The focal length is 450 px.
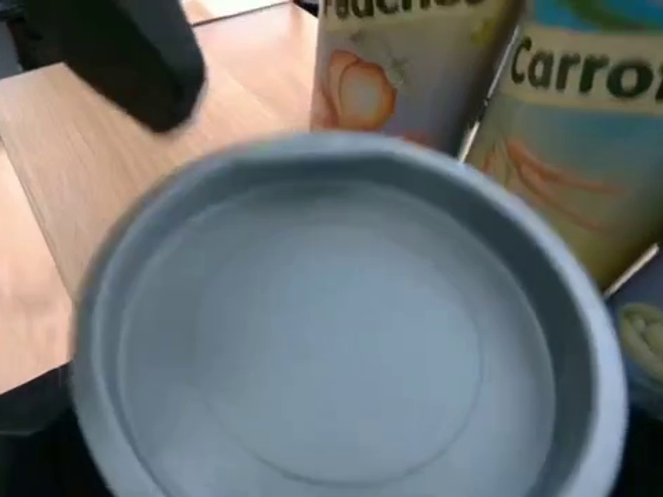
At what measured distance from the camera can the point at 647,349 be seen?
12.5cm

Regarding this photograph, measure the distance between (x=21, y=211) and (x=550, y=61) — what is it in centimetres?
39.0

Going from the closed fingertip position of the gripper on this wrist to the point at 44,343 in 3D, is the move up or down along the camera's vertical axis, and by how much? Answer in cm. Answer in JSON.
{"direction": "down", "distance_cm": 4.4}

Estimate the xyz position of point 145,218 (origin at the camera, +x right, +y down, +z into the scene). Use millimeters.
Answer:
(-28, -5, 66)

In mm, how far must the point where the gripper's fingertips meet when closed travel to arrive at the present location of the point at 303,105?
152

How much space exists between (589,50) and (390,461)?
0.321 feet

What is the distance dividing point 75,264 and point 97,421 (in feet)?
0.396

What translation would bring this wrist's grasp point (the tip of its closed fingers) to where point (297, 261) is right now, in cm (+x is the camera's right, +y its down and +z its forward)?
(-0.6, -1.7, -3.5)

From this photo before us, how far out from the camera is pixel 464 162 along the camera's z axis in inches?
6.30

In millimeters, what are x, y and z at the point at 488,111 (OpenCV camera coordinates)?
(47, -42, 141)

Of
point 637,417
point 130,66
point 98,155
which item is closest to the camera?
point 130,66

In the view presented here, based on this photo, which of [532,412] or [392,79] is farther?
[392,79]

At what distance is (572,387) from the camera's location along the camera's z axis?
2.63 inches

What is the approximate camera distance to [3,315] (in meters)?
0.289

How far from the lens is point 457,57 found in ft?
0.453

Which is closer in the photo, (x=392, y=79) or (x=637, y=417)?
(x=637, y=417)

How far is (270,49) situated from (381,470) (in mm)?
255

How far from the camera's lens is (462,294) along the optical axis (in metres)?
0.075

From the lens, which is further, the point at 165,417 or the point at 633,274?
the point at 633,274

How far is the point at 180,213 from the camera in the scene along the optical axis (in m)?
0.071

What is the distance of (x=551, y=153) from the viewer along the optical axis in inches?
4.89

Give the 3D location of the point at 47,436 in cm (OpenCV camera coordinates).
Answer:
(-3.6, 2.4, 5.3)

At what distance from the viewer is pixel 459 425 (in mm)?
67

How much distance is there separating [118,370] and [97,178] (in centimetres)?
14.9

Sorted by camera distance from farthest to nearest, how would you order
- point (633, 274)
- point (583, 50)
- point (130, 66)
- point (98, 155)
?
point (98, 155), point (633, 274), point (583, 50), point (130, 66)

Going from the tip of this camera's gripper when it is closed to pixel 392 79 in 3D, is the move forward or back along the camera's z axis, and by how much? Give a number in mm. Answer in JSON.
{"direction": "forward", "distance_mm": 35}

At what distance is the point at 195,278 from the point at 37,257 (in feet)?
1.060
